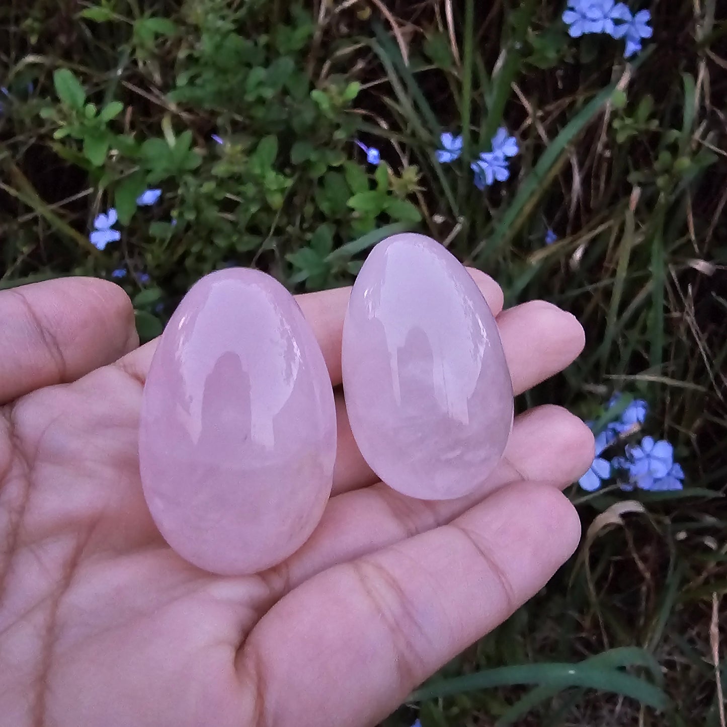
Length of the straight line joining the surface at (560, 57) and the pink gemstone at (237, 425) in meters? No need to be exact.
Answer:
about 0.11 m
How far is the surface at (689, 479) from the surface at (515, 207) in meters? No need to be exact.
Answer:
about 0.06 m
Tell me if the surface at (560, 57) is beyond 0.1 m from the camera. Reply YES or NO.
Answer:
YES
Please tell me the depth of the surface at (515, 207) as seen from the camera. Answer in meters. No need to be exact.
Answer:
about 0.24 m
Find the depth of the pink gemstone at (237, 425). Answer in meters. No need to be exact.
Answer:
about 0.19 m
What distance separates the surface at (689, 479) from the camera in meters? No need to be exact.
Answer:
about 0.24 m
